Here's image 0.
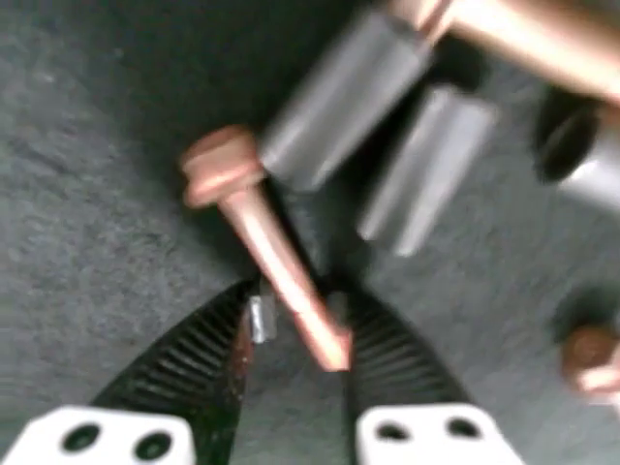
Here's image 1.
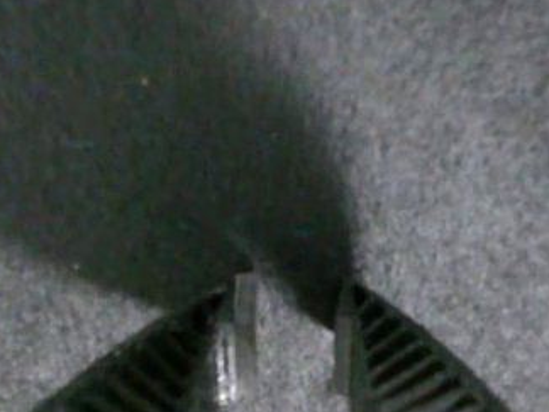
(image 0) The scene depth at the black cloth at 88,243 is 11.5 cm.
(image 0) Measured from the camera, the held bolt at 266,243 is 10.6 cm away.
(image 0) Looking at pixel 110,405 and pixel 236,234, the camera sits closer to pixel 110,405.
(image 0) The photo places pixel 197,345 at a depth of 9.8 cm.
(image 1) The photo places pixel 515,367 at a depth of 13.1 cm.
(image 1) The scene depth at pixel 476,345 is 12.9 cm.
